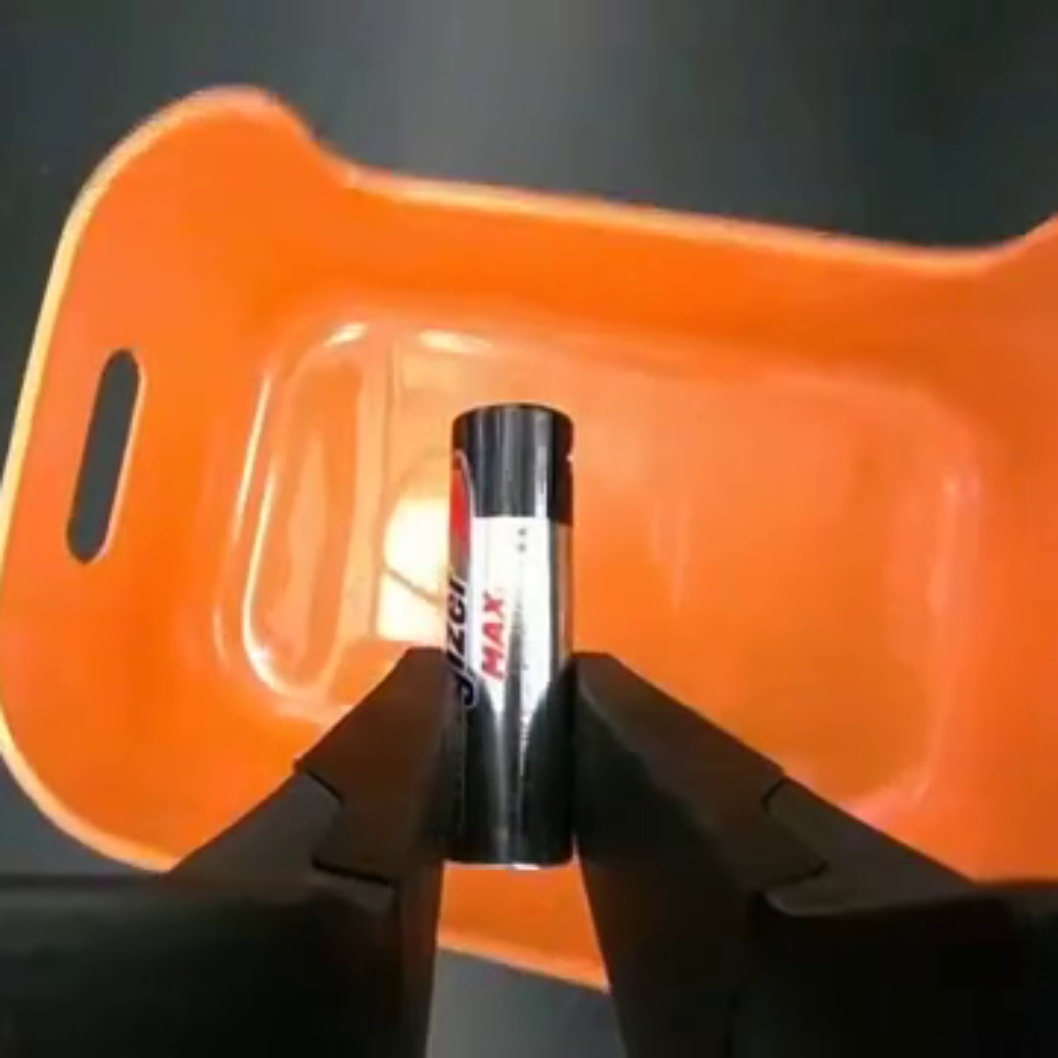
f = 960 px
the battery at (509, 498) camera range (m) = 0.10
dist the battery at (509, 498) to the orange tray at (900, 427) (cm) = 10
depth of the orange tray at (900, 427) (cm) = 17
